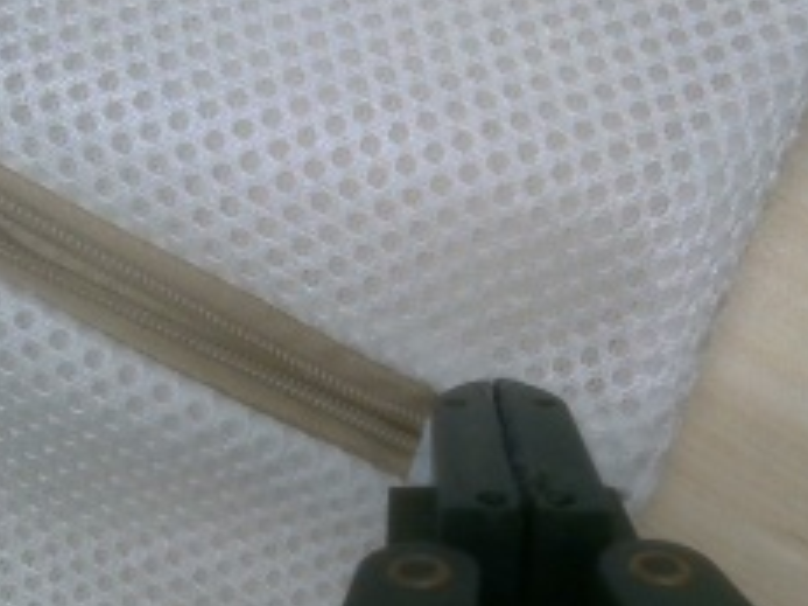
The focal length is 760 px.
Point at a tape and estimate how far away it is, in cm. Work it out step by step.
Position in the image: (120, 285)
Opposite edges: (14, 281), (59, 198)
Span in pixels = sqrt((59 - 14)^2 + (281 - 198)^2) = 94 px
Actual span ≈ 1.5 cm
Distance from the camera = focal length * actual span / span in pixels = 760 * 1.5 / 94 = 12.1 cm
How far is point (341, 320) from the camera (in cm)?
11.5
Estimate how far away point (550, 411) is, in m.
0.084
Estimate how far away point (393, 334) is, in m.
0.114
